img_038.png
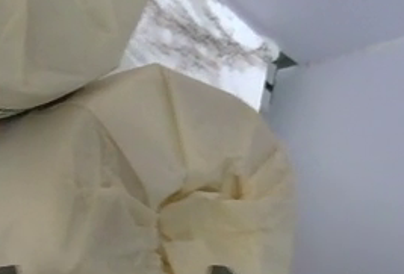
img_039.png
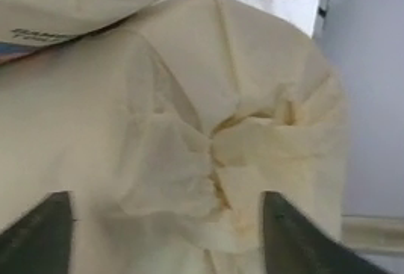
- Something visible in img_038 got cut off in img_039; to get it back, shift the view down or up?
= up
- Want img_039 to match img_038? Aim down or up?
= up
